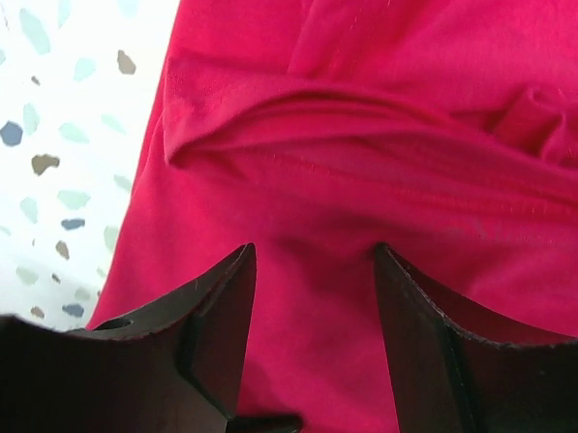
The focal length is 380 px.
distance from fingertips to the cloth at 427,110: 67 mm
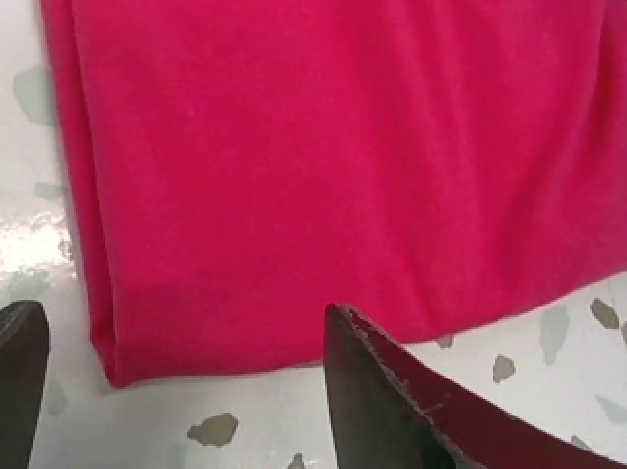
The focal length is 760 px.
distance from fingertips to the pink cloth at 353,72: 105 mm
